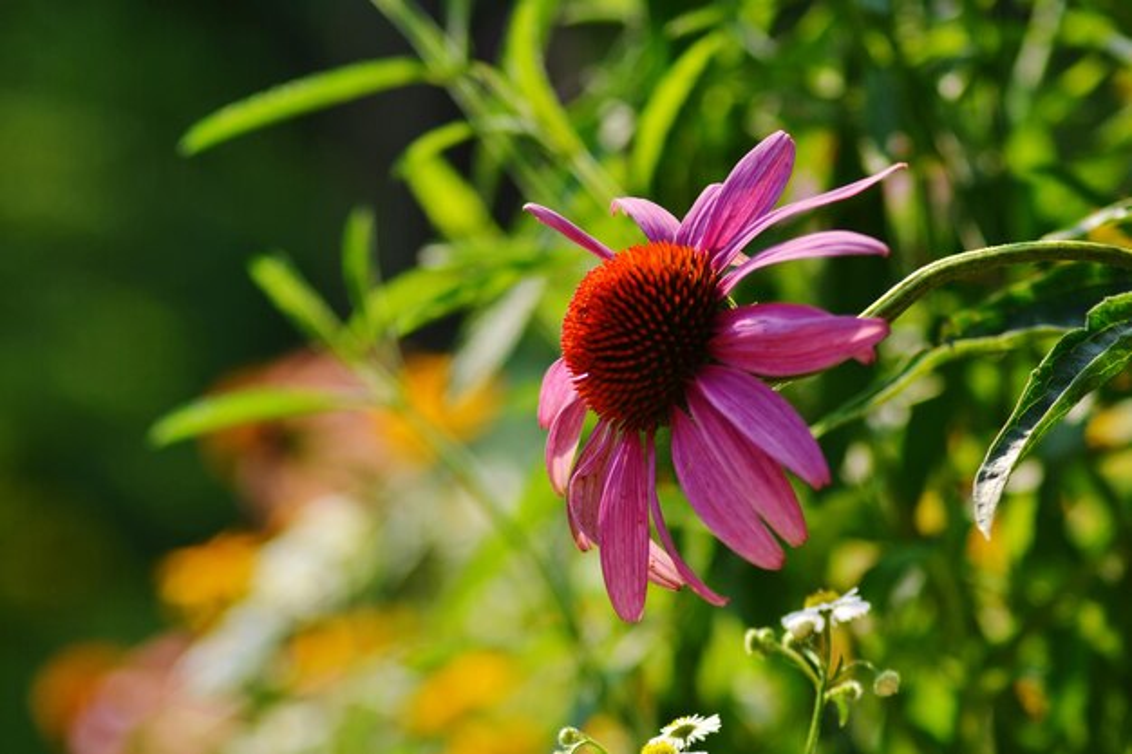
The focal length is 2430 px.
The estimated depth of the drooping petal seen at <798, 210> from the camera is 39 cm.
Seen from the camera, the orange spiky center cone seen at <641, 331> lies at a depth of 41 cm.
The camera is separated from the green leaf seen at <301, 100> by 58 cm.
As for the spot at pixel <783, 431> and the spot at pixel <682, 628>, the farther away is the spot at pixel <682, 628>.
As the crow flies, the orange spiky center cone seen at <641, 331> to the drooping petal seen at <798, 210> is 4 cm.
